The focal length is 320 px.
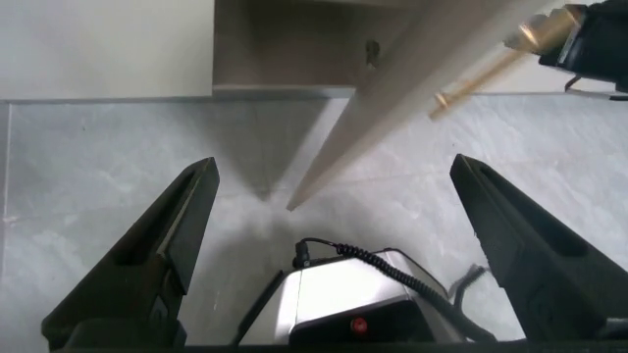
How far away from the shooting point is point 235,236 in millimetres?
797

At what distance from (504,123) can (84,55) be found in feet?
4.24

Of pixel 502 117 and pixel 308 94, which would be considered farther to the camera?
pixel 502 117

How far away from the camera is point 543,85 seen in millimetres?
1174

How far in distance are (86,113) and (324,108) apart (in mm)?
608

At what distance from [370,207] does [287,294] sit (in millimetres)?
439

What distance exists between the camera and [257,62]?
0.80 meters

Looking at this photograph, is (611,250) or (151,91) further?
(611,250)

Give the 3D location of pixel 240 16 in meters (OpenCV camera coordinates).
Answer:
(-0.187, -0.424, 0.815)

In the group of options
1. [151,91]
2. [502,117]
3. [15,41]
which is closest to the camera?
[15,41]

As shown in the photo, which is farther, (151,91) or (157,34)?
(151,91)

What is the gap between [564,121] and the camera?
4.234ft

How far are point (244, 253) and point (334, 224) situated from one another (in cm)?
25.2

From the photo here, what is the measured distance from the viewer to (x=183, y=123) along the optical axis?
0.81m

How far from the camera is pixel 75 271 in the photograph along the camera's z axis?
2.211 feet

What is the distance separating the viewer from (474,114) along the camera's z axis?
115.3 cm

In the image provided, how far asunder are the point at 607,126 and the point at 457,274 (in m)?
1.08

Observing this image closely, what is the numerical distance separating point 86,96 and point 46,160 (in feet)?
0.64

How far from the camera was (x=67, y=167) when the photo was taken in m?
0.71

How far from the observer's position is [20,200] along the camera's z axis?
668 millimetres

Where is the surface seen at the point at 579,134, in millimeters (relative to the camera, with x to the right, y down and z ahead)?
(1110, -190, 1304)

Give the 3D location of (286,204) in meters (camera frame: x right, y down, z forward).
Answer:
(-0.072, 0.064, 0.847)

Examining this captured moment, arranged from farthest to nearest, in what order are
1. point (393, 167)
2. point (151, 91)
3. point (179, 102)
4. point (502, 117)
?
point (502, 117) → point (393, 167) → point (179, 102) → point (151, 91)
